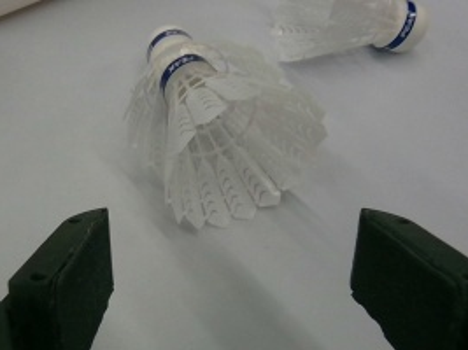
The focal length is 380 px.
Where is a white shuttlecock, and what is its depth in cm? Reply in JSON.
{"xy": [326, 27], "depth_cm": 20.3}
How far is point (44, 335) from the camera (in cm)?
6.7
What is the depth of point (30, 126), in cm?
18.0
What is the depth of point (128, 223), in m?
0.16
